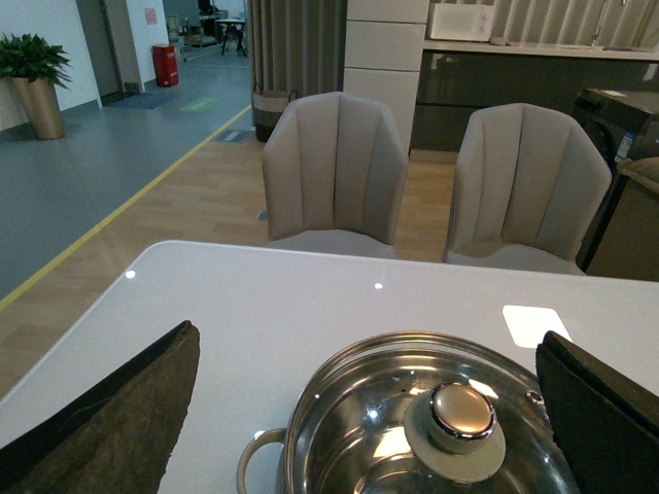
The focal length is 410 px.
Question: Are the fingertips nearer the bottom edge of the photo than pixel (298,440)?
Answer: No.

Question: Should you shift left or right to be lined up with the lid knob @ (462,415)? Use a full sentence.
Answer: The lateral correction needed for the lid knob @ (462,415) is to the right.

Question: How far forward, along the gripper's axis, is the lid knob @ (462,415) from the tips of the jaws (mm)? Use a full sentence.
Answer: Only counting the approach direction, the lid knob @ (462,415) is forward of the fingertip plane by 105 mm.

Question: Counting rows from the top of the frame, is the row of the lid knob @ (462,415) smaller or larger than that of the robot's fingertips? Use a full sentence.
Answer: The row number is larger for the lid knob @ (462,415).

